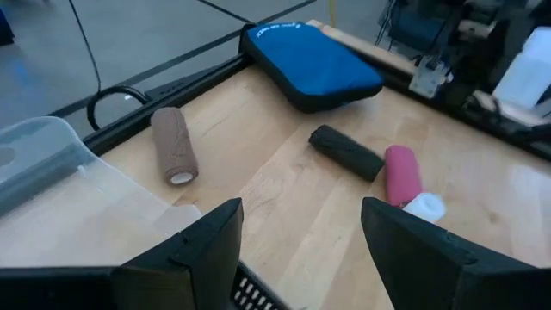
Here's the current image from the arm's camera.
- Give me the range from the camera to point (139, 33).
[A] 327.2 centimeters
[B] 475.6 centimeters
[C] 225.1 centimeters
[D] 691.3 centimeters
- C
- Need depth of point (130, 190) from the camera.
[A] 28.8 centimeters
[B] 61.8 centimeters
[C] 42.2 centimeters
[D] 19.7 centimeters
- A
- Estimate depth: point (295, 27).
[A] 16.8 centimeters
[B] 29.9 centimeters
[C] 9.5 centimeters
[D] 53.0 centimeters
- D
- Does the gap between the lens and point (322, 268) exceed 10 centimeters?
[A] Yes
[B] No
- A
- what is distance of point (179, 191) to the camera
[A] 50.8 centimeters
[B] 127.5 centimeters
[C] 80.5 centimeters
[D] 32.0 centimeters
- D
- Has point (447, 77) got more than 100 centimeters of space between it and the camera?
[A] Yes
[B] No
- B
